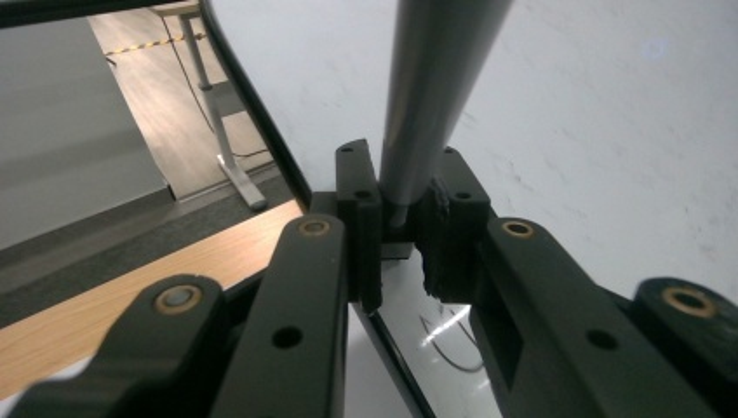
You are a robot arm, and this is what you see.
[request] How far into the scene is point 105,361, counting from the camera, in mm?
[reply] 50 millimetres
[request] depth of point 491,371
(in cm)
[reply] 8.0 centimetres
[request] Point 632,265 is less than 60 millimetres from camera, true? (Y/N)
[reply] N
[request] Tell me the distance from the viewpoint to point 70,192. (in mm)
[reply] 1227 millimetres
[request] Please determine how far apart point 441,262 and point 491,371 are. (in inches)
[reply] 1.0 inches
